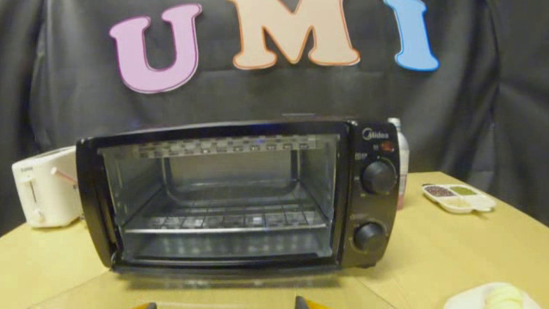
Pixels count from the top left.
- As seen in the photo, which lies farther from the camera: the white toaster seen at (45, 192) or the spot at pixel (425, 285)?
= white toaster seen at (45, 192)
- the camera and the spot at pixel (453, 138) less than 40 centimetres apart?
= No
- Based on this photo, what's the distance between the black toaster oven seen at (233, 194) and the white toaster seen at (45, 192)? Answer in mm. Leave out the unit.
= 373
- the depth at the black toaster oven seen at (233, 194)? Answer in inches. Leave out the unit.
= 18.3
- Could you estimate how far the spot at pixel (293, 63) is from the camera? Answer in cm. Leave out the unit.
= 74.1
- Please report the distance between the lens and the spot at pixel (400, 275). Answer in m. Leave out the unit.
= 0.307
